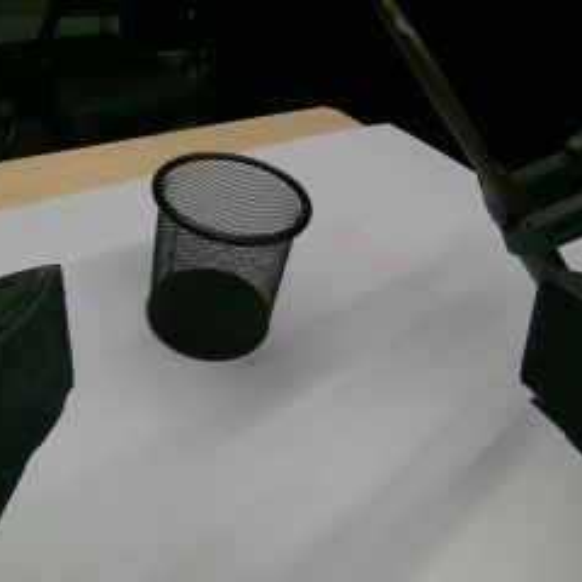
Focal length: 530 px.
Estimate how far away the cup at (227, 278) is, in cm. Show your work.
Physical span: about 12.6 cm
Opposite edges: (223, 358), (235, 155)
Span in pixels = sqrt((235 - 223)^2 + (358 - 155)^2) = 203 px
Distance = focal length * physical span / span in pixels = 530 * 12.6 / 203 = 32.9 cm
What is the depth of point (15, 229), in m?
0.384
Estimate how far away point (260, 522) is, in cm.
26.1
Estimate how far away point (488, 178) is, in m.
0.224
